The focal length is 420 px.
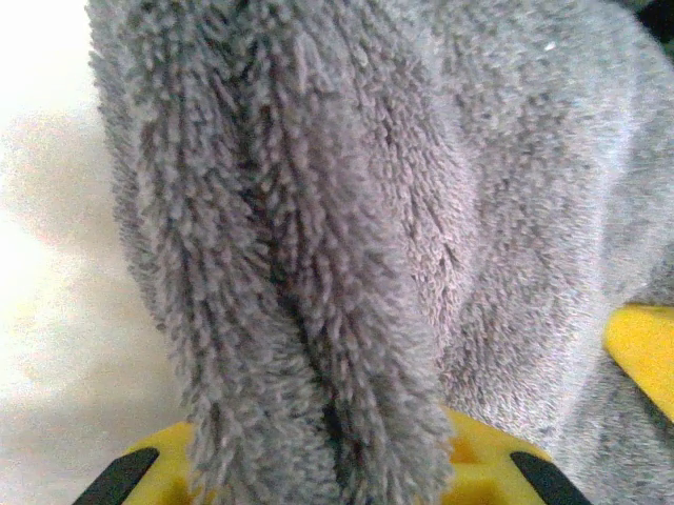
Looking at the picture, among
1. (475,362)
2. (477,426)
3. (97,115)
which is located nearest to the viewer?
(477,426)

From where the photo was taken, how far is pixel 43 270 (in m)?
0.09

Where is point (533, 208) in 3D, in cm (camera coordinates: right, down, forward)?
(5.4, -1.3, 11.0)

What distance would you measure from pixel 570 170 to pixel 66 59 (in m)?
0.12

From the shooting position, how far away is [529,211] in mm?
110

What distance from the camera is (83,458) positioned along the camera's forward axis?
4.02 inches

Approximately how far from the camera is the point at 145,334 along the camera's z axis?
10.5cm

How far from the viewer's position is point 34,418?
96mm

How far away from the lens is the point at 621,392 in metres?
0.15

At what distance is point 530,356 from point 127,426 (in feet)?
0.38

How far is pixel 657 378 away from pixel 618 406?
0.02 meters

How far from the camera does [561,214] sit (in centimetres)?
11.4

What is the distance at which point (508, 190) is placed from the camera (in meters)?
0.11

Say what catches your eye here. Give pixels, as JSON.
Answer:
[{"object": "towel", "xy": [422, 211]}]

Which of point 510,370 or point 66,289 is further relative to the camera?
point 510,370

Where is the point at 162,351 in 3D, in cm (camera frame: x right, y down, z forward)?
(-4.4, 2.5, 10.8)

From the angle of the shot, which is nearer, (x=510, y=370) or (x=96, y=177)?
(x=96, y=177)

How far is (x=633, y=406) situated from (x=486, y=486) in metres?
0.13
